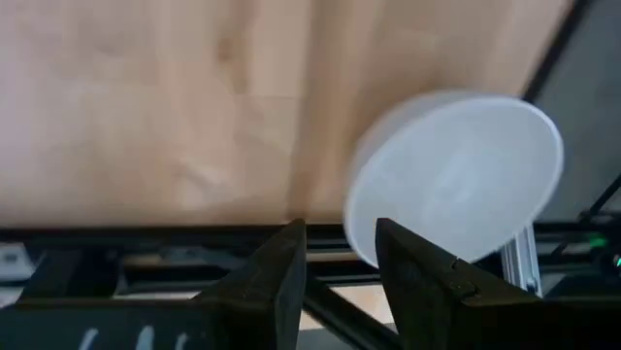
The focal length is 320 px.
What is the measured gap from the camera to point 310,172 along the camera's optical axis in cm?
27.6

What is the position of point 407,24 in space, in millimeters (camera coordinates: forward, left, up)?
(214, -64, 105)

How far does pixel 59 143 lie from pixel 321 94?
0.193 m

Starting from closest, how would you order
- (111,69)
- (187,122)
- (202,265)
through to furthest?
(111,69) < (187,122) < (202,265)

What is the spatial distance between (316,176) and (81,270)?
199 mm

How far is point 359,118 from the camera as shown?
25.1 cm

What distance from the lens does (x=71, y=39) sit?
0.188 meters

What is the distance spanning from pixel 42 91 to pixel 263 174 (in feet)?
0.520

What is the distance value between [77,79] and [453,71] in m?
0.265

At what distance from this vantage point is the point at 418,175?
10.18 inches

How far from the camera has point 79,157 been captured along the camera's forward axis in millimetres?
233

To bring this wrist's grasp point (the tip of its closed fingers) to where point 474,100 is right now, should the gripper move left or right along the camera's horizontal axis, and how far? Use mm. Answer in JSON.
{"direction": "right", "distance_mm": 77}

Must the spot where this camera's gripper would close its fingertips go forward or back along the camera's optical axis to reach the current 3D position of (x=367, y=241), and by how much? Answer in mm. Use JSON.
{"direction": "forward", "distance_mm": 122}

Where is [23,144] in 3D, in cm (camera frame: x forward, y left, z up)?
(22.0, 20.5, 2.4)

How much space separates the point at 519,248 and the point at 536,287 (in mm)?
32

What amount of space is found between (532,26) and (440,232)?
0.170m

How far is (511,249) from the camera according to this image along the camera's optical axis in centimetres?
26.0

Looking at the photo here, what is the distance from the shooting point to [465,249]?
0.829 ft

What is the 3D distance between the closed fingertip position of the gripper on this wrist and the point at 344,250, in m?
0.220

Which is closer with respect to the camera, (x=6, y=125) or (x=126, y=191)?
(x=6, y=125)

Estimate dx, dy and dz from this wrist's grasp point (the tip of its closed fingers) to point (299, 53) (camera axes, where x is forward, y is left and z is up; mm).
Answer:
(105, 20, 104)

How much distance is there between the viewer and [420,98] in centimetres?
21.2

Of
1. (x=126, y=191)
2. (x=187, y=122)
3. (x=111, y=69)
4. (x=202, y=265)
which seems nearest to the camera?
(x=111, y=69)

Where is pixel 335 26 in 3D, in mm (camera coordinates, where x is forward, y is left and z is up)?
(208, -15, 100)

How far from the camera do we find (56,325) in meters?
0.035

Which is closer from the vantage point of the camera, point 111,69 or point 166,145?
point 111,69

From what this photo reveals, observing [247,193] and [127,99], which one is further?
[247,193]
